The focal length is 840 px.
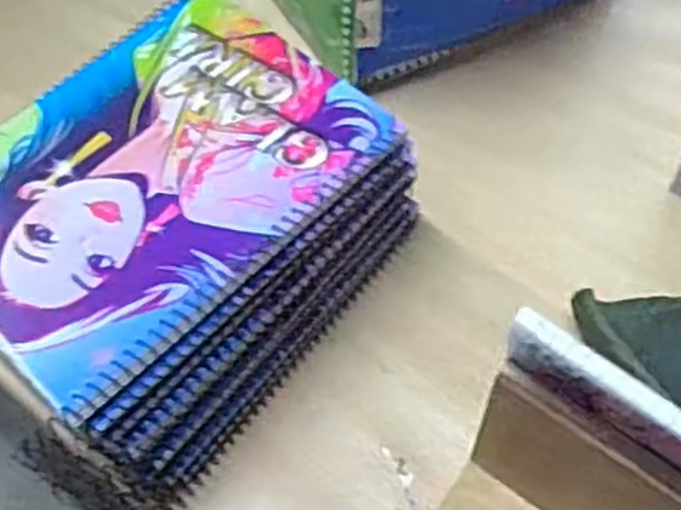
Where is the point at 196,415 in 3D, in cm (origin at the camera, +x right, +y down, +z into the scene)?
(-6.6, 7.3, 38.8)

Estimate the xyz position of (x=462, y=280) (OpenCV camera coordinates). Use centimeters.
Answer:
(6.8, 1.4, 47.1)

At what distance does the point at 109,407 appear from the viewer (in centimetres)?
33.6

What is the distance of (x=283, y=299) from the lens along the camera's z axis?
39.8cm

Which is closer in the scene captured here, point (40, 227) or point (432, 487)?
point (40, 227)

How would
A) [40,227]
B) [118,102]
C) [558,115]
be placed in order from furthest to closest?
[558,115], [118,102], [40,227]

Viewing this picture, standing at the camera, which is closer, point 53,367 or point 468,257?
point 53,367

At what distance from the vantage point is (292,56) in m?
0.423

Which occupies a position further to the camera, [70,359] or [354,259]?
[354,259]

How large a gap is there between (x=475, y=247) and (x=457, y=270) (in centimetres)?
2.0

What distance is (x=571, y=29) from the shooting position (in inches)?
23.11

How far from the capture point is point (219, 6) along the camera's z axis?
446 mm

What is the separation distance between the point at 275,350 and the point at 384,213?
3.60 inches

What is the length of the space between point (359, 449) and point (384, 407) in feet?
0.081

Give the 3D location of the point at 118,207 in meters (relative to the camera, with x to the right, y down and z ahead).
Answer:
(-0.101, -0.021, 0.378)

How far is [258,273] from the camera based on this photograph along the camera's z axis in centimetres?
36.5

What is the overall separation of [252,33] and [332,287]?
0.139 meters

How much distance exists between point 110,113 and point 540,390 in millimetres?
238

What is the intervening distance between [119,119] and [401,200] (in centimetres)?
15.5

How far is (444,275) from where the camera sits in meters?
0.474

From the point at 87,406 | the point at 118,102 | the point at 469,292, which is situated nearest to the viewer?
the point at 87,406

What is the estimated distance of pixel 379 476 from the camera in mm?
416

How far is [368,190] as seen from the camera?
399 millimetres
